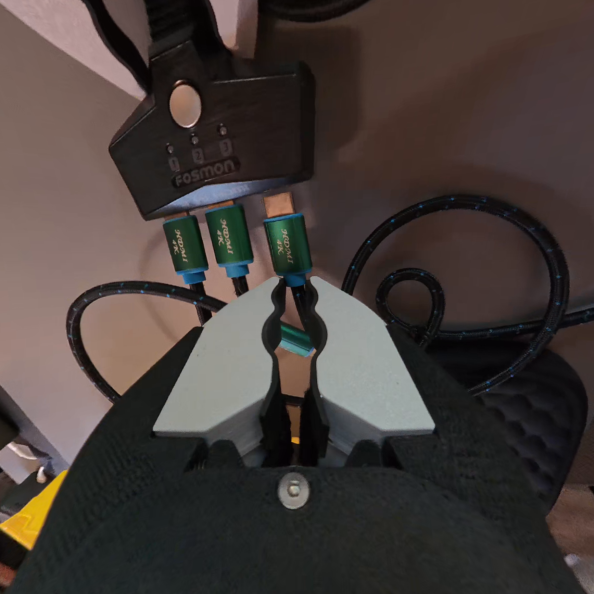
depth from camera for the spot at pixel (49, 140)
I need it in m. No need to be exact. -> 0.17 metres
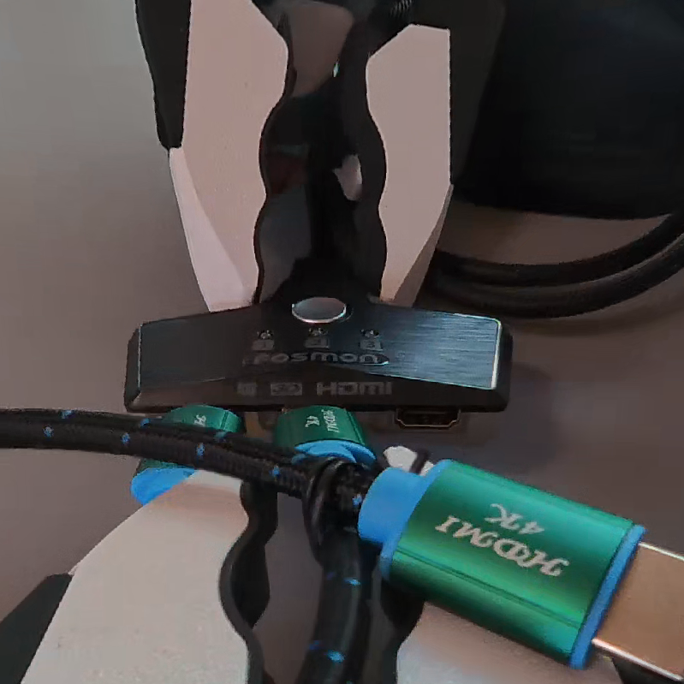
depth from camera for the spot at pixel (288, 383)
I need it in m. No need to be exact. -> 0.16 metres
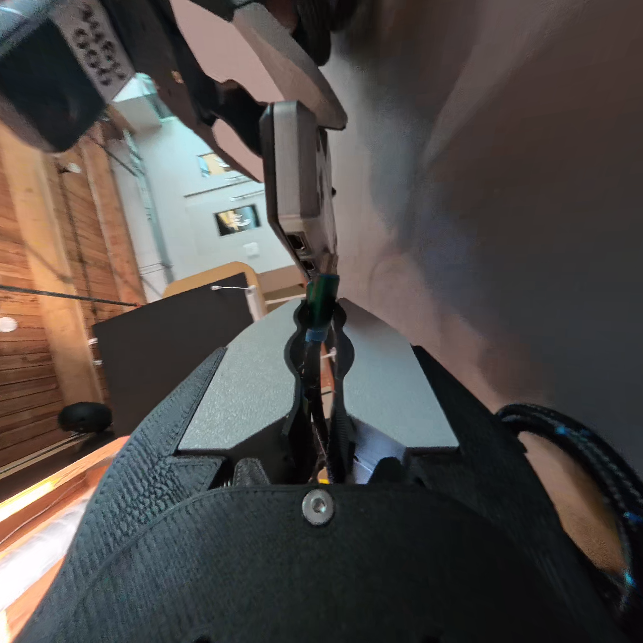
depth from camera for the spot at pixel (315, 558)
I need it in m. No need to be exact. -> 0.04 metres
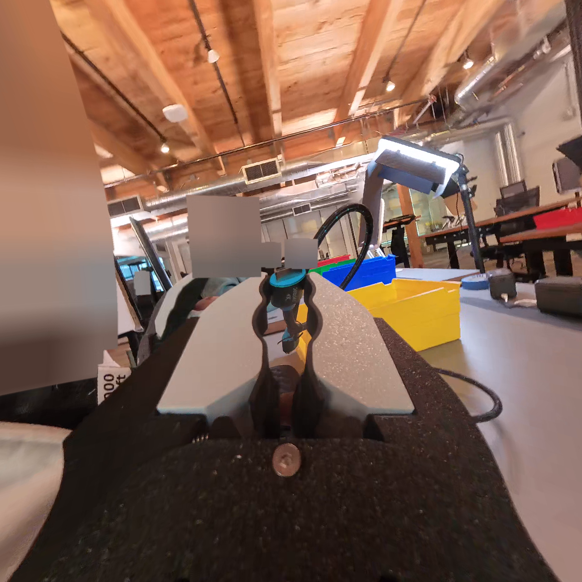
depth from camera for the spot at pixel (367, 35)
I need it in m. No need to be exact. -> 2.86 metres
